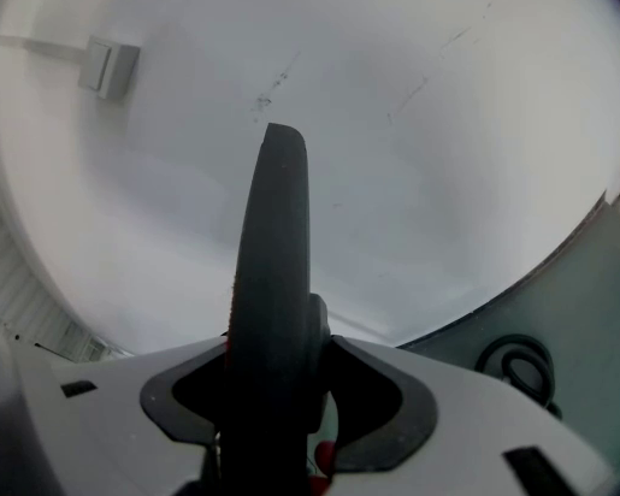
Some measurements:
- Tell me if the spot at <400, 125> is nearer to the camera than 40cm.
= yes
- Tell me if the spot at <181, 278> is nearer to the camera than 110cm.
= yes
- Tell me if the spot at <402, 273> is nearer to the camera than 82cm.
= yes
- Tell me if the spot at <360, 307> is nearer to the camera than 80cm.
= yes
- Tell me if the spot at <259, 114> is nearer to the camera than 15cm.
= no
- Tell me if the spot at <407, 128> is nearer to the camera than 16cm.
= no
